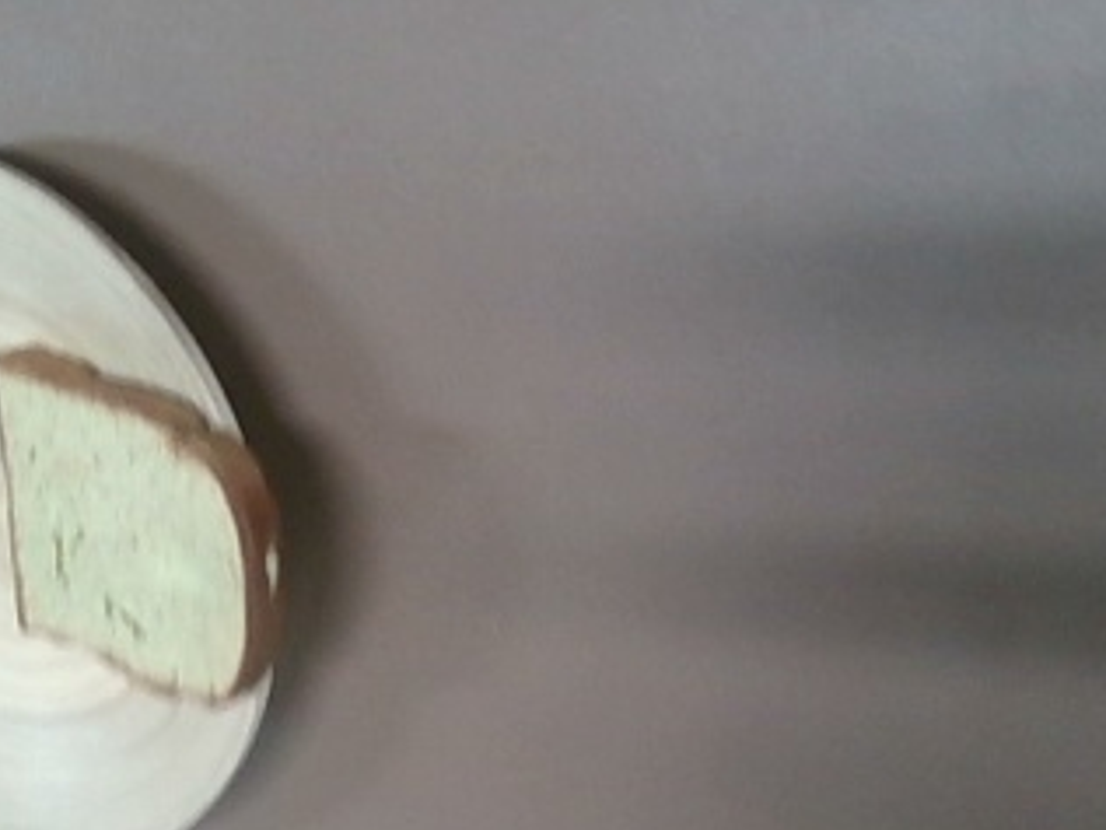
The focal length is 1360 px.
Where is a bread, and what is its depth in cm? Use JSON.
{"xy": [141, 506], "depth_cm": 47.8}
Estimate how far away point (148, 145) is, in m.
0.493
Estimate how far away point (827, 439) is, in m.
0.428
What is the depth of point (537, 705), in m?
0.502
